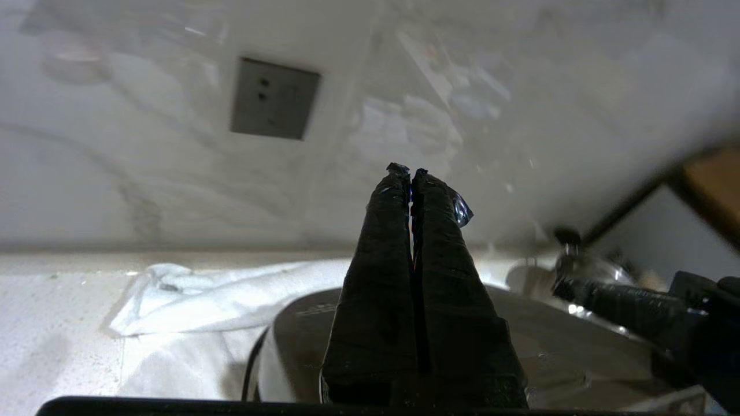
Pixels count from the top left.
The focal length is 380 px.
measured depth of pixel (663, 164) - 83.8 centimetres
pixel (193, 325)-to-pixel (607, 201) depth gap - 34.3 centimetres
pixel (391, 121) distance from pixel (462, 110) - 11.0 centimetres
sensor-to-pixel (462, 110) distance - 55.3 centimetres
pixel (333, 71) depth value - 45.1 centimetres
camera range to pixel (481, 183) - 68.4 centimetres
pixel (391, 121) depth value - 52.8 centimetres
